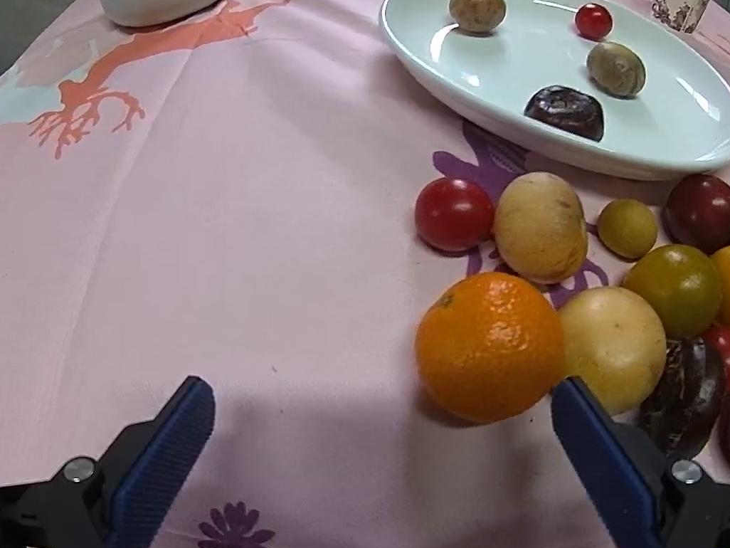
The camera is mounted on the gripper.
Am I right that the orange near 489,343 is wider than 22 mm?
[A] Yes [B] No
[A]

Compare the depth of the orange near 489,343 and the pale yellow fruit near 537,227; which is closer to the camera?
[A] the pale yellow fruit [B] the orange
[B]

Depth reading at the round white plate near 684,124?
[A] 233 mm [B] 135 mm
[A]

